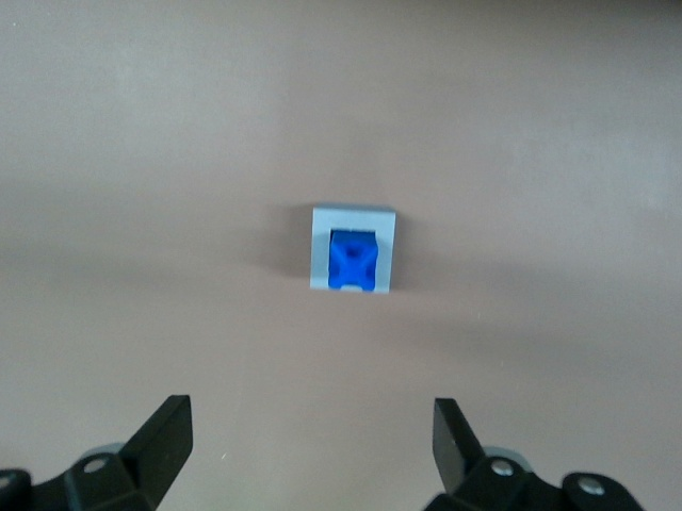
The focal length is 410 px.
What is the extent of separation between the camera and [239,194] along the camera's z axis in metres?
0.53

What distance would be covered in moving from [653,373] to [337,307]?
459 mm

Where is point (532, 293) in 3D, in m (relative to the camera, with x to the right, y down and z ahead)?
(0.251, 0.050, 0.551)

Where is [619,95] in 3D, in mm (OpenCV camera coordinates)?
(335, -197, 497)

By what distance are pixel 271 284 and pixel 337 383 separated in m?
0.17

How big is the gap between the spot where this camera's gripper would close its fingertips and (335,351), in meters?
0.42

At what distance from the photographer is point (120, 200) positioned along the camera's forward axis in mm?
527

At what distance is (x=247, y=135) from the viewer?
1.668ft

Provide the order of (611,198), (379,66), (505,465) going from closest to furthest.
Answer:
(505,465) < (379,66) < (611,198)

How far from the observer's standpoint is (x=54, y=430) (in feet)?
1.98

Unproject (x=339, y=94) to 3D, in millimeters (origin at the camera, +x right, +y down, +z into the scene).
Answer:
(-8, -197, 498)

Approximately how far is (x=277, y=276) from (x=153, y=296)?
0.17m

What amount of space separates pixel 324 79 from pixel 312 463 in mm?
539

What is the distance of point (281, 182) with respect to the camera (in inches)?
20.50

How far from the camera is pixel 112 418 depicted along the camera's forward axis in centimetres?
59.8

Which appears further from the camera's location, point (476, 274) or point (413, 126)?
point (476, 274)

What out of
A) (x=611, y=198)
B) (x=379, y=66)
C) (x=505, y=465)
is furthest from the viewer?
(x=611, y=198)

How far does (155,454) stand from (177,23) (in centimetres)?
51.5

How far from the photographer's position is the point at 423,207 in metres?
0.53

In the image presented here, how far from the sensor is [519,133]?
50.6 centimetres

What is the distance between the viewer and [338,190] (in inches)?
20.57

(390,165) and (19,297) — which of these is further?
(19,297)

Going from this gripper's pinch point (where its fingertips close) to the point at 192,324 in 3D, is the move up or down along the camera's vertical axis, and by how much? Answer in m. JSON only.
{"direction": "down", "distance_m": 0.040}

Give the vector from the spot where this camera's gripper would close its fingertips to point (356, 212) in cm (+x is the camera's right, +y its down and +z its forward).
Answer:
(2.1, -10.1, 29.4)

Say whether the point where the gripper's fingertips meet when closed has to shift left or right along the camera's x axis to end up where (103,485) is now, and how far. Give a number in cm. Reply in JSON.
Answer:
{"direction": "left", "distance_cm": 4.6}

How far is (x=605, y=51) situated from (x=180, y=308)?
0.63 metres

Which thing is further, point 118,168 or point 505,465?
point 118,168
